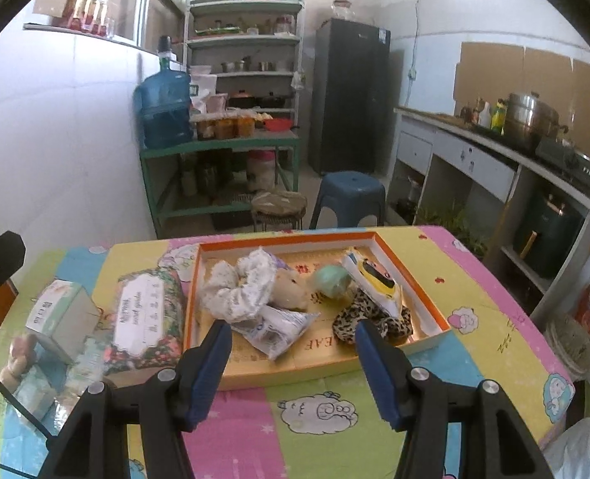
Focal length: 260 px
Question: Depth estimate for the white packet near <282, 327>, please.
Answer: The white packet near <282, 327> appears at a camera distance of 25.4cm.

Question: Please compute the straight-line distance between the yellow cartoon pouch near <375, 284> and the spot at <302, 291>.
Answer: Measured in 3D, the distance from the yellow cartoon pouch near <375, 284> to the spot at <302, 291> is 8.9cm.

Question: Where in the image do you see the counter, and how far from the camera (in centimeters)?
Answer: <502, 160>, 68.6cm

